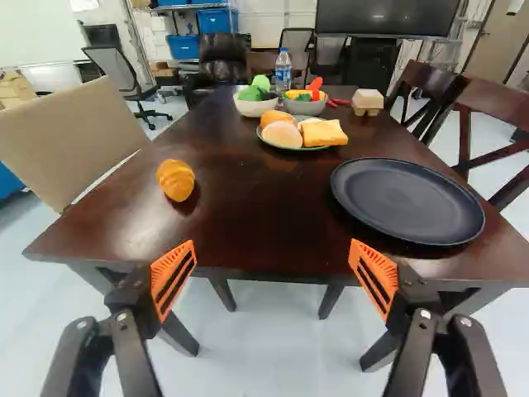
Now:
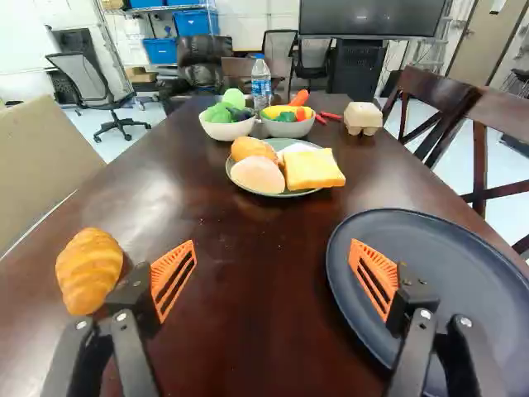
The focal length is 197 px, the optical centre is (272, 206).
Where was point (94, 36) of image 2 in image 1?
[121, 32]
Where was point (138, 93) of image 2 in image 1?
[161, 87]
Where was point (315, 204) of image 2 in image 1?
[325, 159]
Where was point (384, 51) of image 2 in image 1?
[398, 50]
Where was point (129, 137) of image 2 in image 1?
[153, 127]
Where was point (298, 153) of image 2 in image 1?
[313, 123]
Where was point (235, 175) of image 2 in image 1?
[264, 135]
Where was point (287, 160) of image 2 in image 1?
[304, 126]
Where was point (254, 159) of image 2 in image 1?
[281, 122]
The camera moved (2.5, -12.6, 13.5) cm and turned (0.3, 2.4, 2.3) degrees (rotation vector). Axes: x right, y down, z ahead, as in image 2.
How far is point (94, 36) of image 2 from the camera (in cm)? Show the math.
Same point in image 1: (121, 32)
Lens distortion: too large to triangulate
Estimated depth ≈ 307.3 cm
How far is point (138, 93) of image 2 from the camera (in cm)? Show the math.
Same point in image 1: (161, 87)
Lens distortion: small
Without the rotation = (161, 87) rotated by (-0.3, -2.4, -2.3) degrees = (145, 90)
Shift in x = 145 − 138 = 7 px, too small to triangulate
Estimated depth ≈ 348.8 cm
